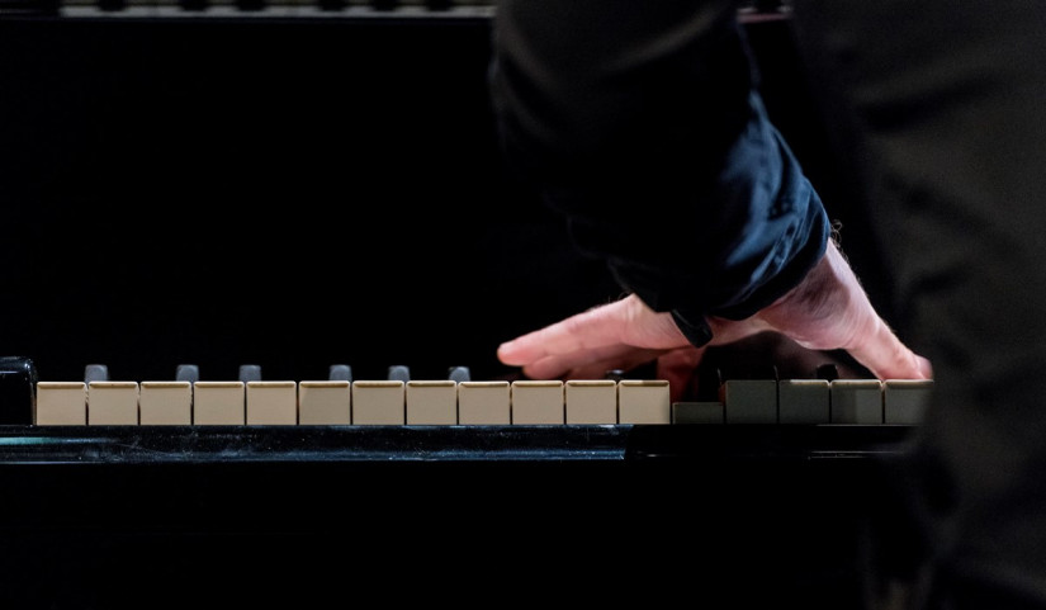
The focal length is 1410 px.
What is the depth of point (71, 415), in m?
0.628
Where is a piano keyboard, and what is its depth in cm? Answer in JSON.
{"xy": [463, 403], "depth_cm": 62.6}
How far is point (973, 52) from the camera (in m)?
0.347
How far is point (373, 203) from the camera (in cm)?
74.2
